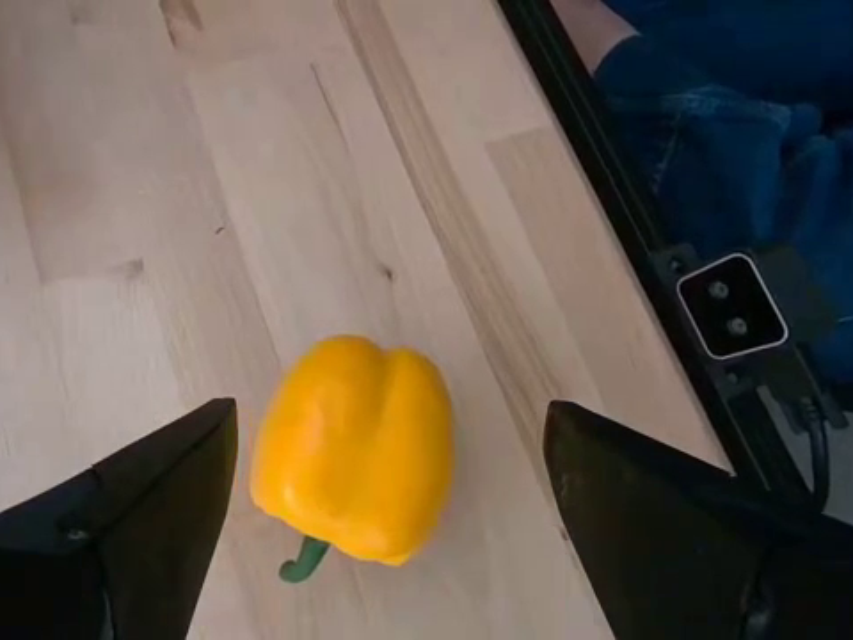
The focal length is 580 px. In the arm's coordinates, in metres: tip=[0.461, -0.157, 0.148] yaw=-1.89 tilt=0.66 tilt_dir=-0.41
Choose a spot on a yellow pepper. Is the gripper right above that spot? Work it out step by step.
Yellow pepper: at (350, 468)
Going straight down, the gripper lands at: (357, 460)
Gap right in the picture: about -0.003 m
Gap up in the picture: about -0.002 m
Picture right, in the arm's axes = (cos(yaw), sin(yaw)) = (cos(-1.89), sin(-1.89)) = (-0.314, -0.949)
Picture up, in the arm's axes = (-sin(yaw), cos(yaw)) = (0.949, -0.314)
Move = gap right * picture right + gap up * picture up = -0.003 * (-0.314, -0.949) + (-0.002) * (0.949, -0.314) = (-0.001, 0.003) m
New position = tip + move = (0.461, -0.157) + (-0.001, 0.003) = (0.460, -0.154) m
Distance to move = sqrt((-0.001)^2 + 0.003^2) = 0.003 m
Lined up (within 0.02 m)? 0.003 < 0.02, so yes
